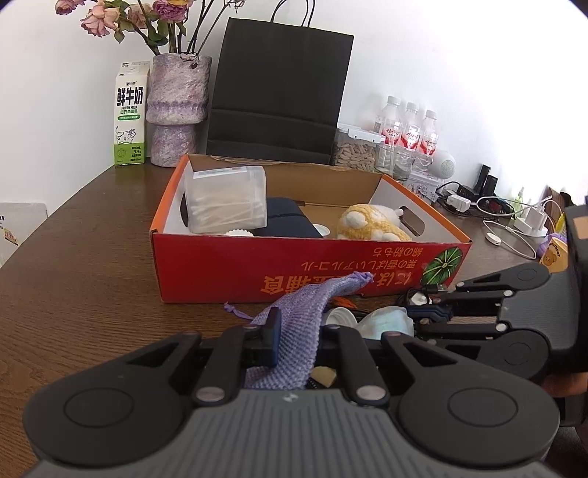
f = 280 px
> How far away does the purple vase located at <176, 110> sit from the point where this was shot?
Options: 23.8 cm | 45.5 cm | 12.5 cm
45.5 cm
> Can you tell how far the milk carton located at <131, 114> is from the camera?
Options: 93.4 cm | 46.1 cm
46.1 cm
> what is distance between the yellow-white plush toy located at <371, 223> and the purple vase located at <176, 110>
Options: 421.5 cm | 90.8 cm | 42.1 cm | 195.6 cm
42.1 cm
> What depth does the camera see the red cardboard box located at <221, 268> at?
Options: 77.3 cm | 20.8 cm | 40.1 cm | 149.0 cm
20.8 cm
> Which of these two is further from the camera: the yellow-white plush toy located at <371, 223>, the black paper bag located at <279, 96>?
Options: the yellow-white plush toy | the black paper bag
the black paper bag
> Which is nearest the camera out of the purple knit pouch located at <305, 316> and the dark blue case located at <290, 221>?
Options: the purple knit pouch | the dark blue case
the purple knit pouch
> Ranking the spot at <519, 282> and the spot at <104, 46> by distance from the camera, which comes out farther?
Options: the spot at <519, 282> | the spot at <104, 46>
the spot at <104, 46>
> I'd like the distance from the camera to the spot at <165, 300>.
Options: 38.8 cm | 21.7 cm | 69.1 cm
21.7 cm
